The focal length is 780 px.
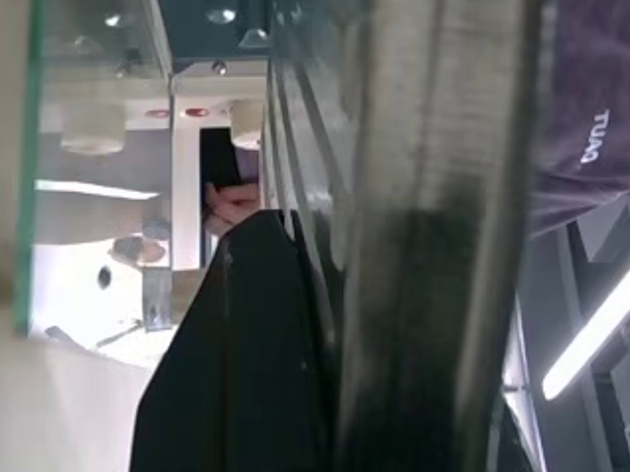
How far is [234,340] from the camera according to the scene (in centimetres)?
6.8

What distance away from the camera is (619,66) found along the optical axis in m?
0.919

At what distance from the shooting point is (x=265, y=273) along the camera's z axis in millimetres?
75

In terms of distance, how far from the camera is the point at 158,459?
0.205ft

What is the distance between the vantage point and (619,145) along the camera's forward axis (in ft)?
3.146

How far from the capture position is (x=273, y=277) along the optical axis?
7.5cm

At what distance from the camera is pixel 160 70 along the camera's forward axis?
1.123 ft

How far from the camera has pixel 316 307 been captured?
7.0cm

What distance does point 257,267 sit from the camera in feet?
0.248
